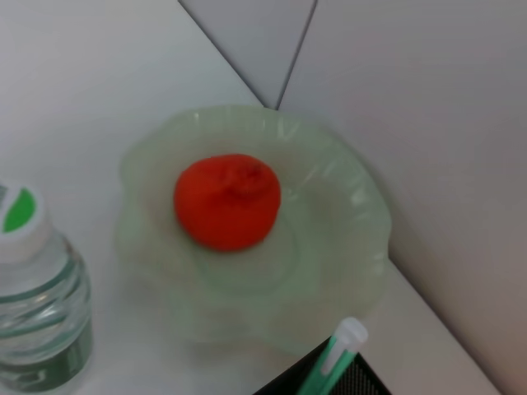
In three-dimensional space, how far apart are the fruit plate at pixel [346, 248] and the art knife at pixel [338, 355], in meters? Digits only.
0.161
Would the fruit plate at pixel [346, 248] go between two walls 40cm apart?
Yes.
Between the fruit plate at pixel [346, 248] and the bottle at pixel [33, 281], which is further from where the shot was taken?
fruit plate
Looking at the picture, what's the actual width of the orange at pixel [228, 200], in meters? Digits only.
0.085
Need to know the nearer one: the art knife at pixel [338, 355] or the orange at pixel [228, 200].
art knife
